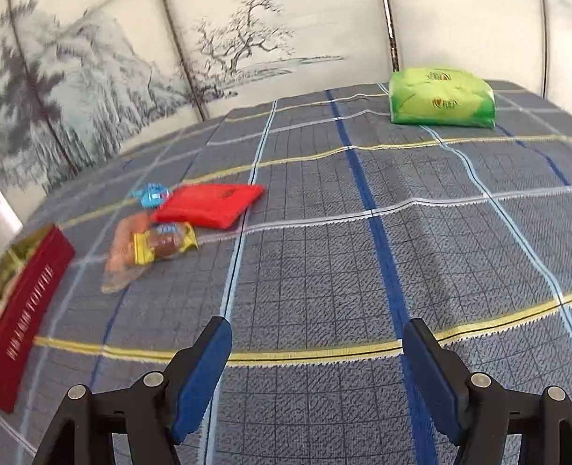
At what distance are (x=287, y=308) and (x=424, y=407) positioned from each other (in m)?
0.096

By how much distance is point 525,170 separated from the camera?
0.662 feet

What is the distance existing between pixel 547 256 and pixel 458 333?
0.312 ft

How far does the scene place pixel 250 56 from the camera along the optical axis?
0.587 metres

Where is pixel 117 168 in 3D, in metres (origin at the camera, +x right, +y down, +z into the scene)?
(-0.354, -0.134, 0.517)

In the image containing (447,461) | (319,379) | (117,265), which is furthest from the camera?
(117,265)

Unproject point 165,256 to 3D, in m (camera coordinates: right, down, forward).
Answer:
(-0.102, 0.019, 0.227)

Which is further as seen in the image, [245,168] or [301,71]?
[301,71]

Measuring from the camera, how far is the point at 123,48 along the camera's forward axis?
1.790 ft

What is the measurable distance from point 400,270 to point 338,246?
48mm

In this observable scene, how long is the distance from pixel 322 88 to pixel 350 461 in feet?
2.275

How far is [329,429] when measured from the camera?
10.8 centimetres

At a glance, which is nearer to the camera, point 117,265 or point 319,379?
point 319,379

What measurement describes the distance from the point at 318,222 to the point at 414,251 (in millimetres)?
77

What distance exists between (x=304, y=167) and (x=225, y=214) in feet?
0.324

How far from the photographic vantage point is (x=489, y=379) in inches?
2.33

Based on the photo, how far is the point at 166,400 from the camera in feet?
0.211

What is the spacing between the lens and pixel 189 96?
2.155ft

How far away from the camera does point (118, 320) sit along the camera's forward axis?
0.642ft

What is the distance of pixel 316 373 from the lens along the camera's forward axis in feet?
0.430

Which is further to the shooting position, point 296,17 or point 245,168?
point 296,17

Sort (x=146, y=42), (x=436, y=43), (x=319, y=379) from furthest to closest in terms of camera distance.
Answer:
(x=146, y=42) > (x=436, y=43) > (x=319, y=379)

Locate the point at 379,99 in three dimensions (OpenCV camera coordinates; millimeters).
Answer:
(146, -218, 414)
